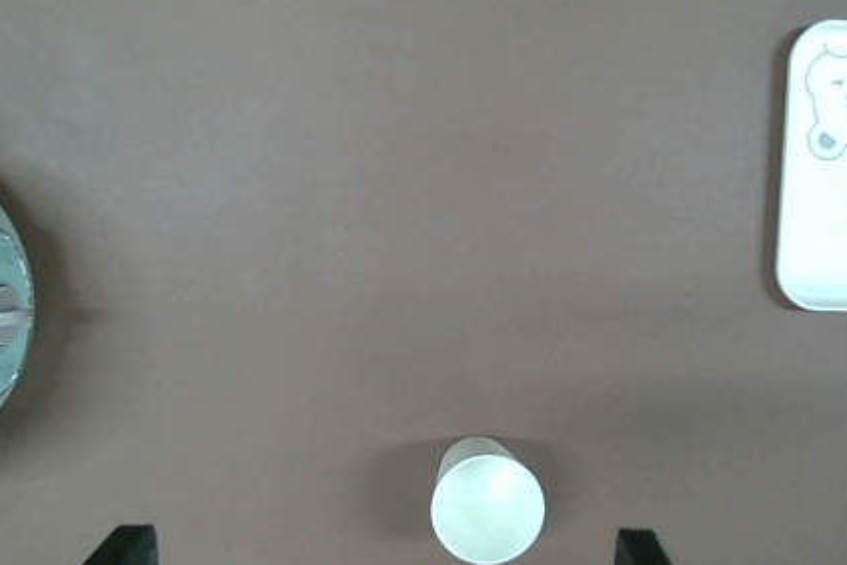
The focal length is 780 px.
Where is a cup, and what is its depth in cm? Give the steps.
Location: (489, 499)
Edge pixels: (431, 500), (543, 500)
Span in pixels = 543 - 431 = 112 px
Real span ≈ 7.4 cm
Depth = focal length · real span / span in pixels = 780 · 7.4 / 112 = 51.5 cm
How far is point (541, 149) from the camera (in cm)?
59.1
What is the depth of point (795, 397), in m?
0.612
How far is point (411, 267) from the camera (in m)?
0.594
